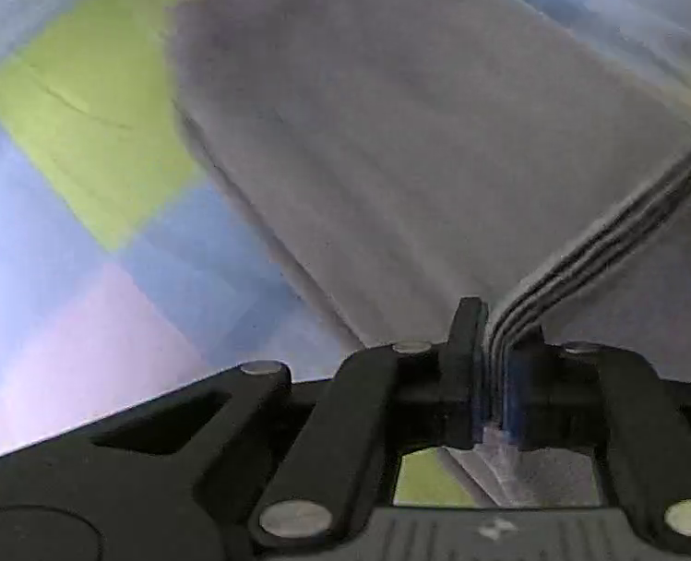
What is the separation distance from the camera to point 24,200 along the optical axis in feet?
1.05

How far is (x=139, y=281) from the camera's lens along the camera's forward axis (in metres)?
0.29

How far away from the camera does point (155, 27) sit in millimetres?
347

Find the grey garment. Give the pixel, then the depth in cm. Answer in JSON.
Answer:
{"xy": [429, 107], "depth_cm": 28.9}

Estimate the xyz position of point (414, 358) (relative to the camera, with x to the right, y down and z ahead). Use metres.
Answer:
(0.010, 0.012, 0.104)

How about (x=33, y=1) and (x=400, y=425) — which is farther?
(x=33, y=1)

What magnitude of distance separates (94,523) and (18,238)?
286 millimetres

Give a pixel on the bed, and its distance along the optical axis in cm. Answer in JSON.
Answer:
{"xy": [69, 70], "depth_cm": 33.2}

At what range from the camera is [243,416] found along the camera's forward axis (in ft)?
0.28

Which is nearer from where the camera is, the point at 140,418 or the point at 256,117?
the point at 140,418

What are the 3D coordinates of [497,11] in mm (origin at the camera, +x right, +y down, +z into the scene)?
(70, -127, 303)

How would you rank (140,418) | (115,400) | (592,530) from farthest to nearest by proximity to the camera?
(115,400), (140,418), (592,530)

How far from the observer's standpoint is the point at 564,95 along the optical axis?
27.7 centimetres

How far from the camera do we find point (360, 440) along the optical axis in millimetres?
79

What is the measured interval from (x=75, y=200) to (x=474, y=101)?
19.4cm

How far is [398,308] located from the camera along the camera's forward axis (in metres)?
0.26

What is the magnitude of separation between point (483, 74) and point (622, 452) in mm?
247

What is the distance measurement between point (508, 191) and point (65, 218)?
0.21 metres

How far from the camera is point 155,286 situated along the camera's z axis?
0.29m
